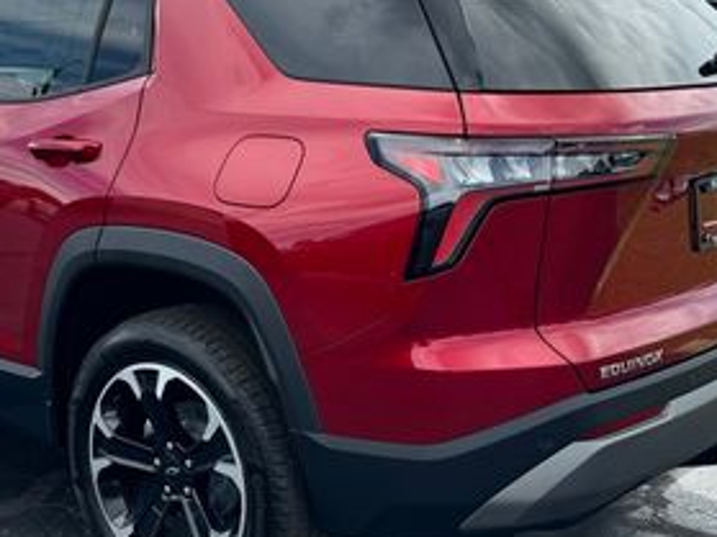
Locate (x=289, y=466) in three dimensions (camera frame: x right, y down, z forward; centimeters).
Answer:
(-17, 48, 286)

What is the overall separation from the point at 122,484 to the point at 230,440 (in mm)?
503

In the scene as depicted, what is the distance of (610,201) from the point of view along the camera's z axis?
269 centimetres

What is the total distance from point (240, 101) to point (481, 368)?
872 mm

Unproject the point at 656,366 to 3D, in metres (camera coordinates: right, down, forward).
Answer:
(0.68, 0.22, 2.83)

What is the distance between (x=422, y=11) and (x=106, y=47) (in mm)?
974

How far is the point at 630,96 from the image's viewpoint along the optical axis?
2828 millimetres

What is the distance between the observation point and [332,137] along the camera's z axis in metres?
2.69

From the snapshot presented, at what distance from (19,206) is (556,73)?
1.52 meters

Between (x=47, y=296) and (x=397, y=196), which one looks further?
(x=47, y=296)

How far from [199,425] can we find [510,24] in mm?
1273

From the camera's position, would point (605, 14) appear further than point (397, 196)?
Yes

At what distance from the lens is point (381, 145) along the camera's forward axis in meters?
2.62

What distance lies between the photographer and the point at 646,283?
2.86m

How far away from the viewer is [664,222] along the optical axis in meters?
2.87

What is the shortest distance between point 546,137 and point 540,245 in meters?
0.23

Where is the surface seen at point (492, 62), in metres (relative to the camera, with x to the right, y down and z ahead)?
(0.30, -0.46, 2.67)

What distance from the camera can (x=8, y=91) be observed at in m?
3.42

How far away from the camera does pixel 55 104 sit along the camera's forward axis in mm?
3254

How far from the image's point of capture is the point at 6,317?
341 centimetres
